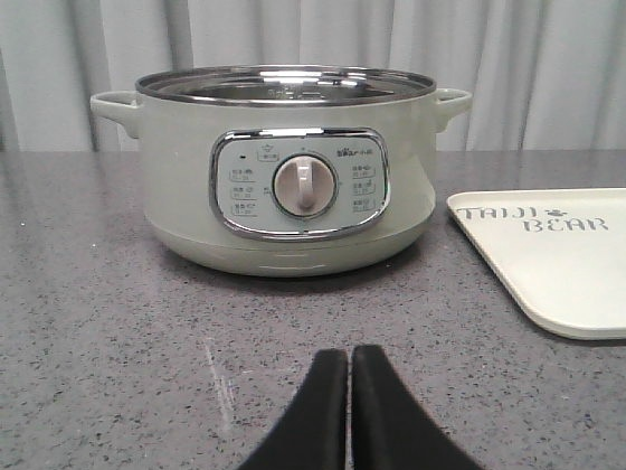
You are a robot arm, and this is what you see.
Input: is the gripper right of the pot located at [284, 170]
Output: yes
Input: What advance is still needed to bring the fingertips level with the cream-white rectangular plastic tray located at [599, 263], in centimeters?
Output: about 29.6 cm
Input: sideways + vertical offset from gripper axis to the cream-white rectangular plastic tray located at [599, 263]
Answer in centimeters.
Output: right: 20.6 cm, down: 10.2 cm
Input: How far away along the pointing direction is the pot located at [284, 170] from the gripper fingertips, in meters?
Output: about 0.240 m
